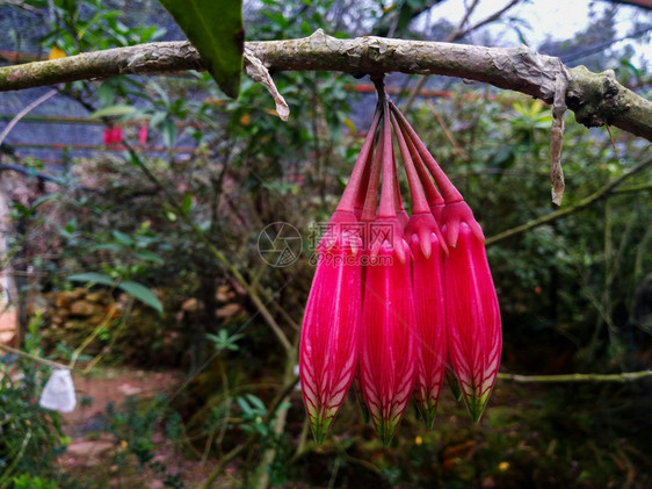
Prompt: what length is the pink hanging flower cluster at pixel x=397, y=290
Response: I'd say 3.5 in.

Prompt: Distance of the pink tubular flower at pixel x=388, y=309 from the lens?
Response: 5.2 in or so.

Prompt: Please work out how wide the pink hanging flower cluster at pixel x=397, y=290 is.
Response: I'd estimate 1.9 in.

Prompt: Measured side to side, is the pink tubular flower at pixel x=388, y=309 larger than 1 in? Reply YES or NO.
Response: NO

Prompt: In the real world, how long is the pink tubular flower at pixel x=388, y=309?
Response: It comes to about 3.6 in.

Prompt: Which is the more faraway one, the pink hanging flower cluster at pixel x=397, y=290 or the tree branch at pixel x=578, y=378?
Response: The more distant is the tree branch.

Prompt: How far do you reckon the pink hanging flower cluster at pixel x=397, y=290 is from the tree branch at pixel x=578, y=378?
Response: The distance is about 9.0 in.

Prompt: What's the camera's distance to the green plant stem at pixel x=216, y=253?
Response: The depth is 12.9 in.

